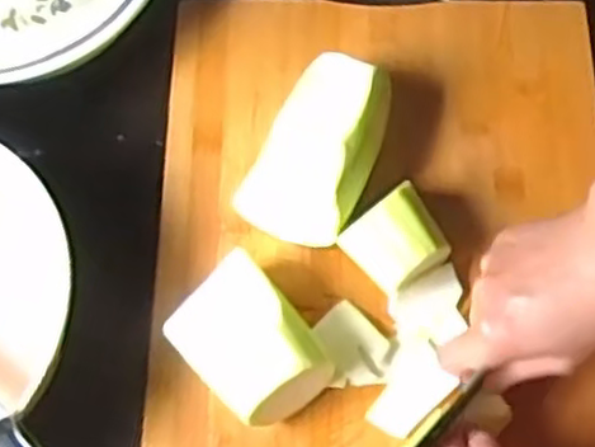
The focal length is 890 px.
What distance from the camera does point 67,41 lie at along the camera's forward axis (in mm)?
546

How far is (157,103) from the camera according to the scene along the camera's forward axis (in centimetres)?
62.3

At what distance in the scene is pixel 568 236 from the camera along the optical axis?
0.440m

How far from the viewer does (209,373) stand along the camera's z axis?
0.491 meters

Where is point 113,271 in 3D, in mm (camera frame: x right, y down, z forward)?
(-122, 31, 597)

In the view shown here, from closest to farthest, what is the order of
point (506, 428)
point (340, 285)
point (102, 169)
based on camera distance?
point (506, 428) → point (340, 285) → point (102, 169)

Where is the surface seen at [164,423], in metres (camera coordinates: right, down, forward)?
(-0.077, 0.115, 0.524)

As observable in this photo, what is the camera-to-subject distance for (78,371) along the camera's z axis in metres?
0.565

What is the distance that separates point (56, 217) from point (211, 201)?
0.113m

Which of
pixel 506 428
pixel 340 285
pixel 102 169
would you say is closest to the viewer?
pixel 506 428

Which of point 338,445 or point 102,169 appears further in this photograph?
point 102,169

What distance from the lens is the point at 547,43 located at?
60.3 cm

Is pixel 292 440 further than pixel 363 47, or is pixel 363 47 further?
pixel 363 47

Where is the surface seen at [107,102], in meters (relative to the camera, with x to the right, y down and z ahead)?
(-0.131, -0.084, 0.613)

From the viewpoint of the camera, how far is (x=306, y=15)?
0.612 meters

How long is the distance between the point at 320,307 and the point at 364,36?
7.72 inches

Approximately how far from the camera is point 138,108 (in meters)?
0.619

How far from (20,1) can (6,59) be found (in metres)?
0.036

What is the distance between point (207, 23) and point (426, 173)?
0.604ft

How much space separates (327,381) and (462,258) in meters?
0.114

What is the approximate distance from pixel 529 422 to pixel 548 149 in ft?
0.589

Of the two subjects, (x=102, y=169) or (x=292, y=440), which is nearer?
(x=292, y=440)

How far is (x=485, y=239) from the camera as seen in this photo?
0.563 metres
